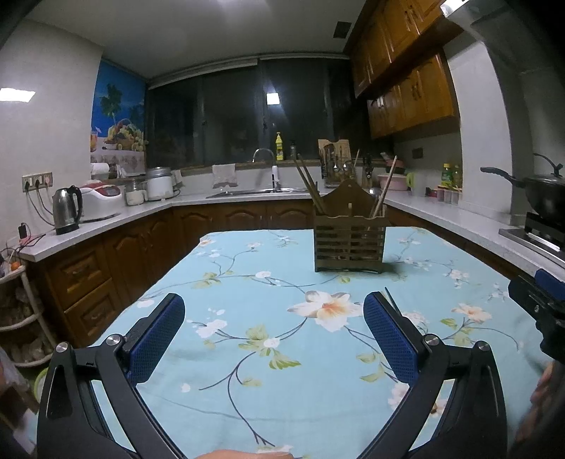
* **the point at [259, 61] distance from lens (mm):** 1789
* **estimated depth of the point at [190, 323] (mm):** 283
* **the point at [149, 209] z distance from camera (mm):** 1274
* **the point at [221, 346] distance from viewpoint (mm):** 240
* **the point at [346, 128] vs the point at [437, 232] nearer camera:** point at [437, 232]
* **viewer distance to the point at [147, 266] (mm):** 1199
